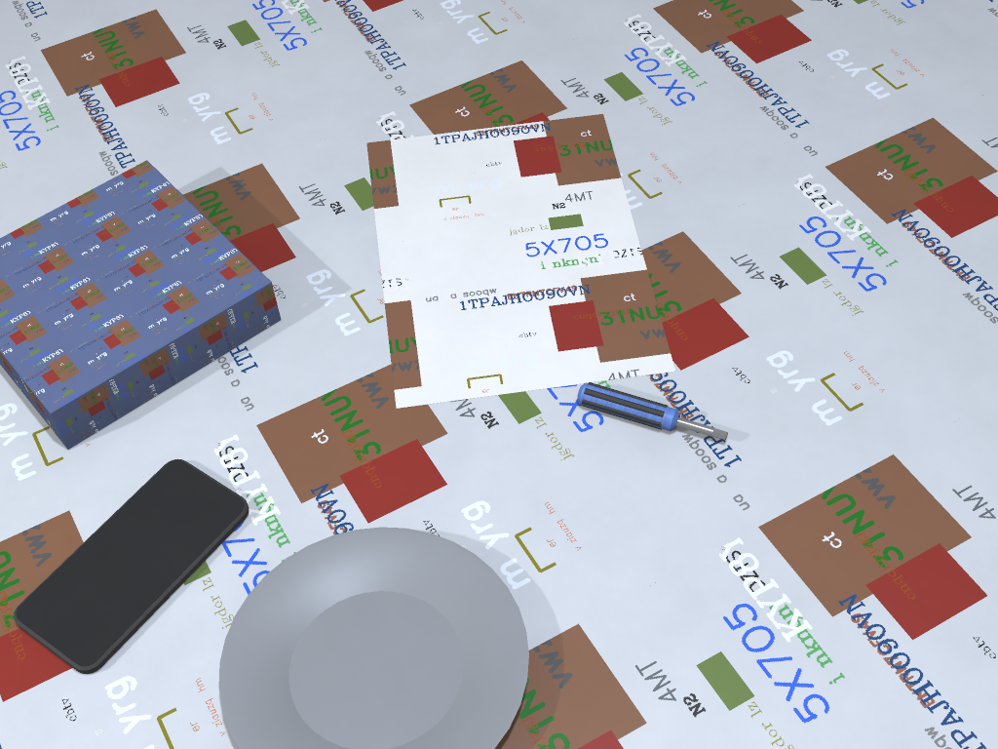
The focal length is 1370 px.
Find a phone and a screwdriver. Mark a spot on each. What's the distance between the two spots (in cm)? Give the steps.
Phone: at (131, 566), depth ≈ 92.6 cm
Screwdriver: at (639, 410), depth ≈ 98.1 cm
Offset in the image plane ≈ 36.5 cm
Depth offset = 98.1 − 92.6 = 5.5 cm
Distance = √(offset in the image plane² + depth offset²) = √(36.5² + 5.5²) = 36.9 cm
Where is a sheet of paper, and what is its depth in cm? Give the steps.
Position in the image: (511, 262)
Edge pixels: (381, 275), (638, 241)
Span in the image = √((638 − 381)² + (275 − 241)²) = 259 px
True span ≈ 20.9 cm
Distance from the camera = focal length × true span ÷ span in the image = 1370 × 20.9 ÷ 259 = 110.6 cm
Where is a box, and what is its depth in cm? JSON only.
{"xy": [121, 301], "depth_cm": 103.0}
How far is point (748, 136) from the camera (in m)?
1.183
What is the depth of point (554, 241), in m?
1.113
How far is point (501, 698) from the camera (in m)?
0.848
